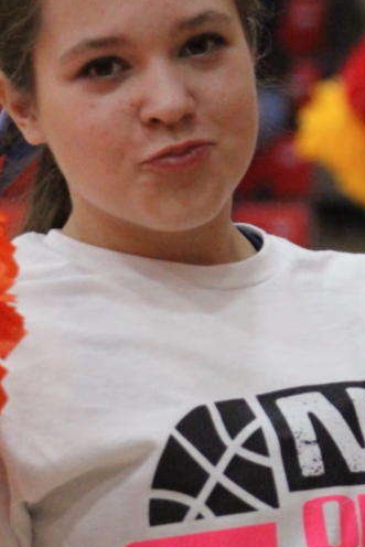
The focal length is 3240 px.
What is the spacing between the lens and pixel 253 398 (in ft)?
7.61

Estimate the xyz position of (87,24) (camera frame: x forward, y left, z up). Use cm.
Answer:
(229, 7, 18)

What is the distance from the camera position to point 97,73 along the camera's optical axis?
2.30 meters

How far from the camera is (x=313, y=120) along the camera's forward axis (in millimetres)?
10673

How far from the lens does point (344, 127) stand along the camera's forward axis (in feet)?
33.7

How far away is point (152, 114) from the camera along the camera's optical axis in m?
2.21

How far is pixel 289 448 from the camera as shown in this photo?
2283mm

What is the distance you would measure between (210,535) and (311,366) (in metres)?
0.20

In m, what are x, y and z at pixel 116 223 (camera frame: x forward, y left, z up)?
(2.43, 0.05, 0.04)

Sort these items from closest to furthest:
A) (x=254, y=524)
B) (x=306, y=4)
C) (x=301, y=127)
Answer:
1. (x=254, y=524)
2. (x=301, y=127)
3. (x=306, y=4)

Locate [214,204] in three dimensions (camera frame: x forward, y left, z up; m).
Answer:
(2.30, -0.02, 0.05)

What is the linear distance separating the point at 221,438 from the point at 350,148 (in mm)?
7961

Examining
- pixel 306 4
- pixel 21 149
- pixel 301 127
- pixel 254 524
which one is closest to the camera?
pixel 254 524

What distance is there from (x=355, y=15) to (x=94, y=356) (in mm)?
14957

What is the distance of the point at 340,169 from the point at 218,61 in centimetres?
814

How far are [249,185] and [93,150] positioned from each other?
12322mm

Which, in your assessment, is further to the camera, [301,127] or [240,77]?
[301,127]

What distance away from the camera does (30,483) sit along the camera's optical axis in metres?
2.22

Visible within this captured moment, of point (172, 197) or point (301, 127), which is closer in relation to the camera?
point (172, 197)

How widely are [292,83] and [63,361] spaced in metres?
13.0

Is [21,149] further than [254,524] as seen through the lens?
Yes

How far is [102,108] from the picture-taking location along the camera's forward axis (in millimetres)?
2259

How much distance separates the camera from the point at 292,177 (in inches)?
607
